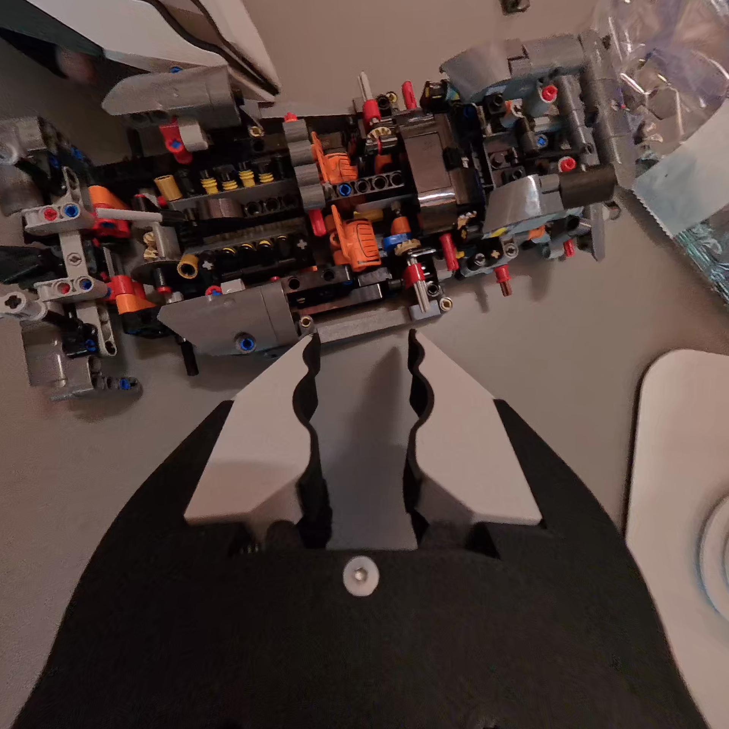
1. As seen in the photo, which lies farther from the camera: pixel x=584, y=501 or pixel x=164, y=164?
Pixel x=164, y=164
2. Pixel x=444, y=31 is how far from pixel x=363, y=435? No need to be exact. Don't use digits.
Twenty-four centimetres
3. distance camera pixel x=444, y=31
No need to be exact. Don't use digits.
Eighteen centimetres
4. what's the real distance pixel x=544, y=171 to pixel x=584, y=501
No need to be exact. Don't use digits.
Fourteen centimetres
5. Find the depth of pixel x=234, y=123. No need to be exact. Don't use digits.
Thirteen centimetres
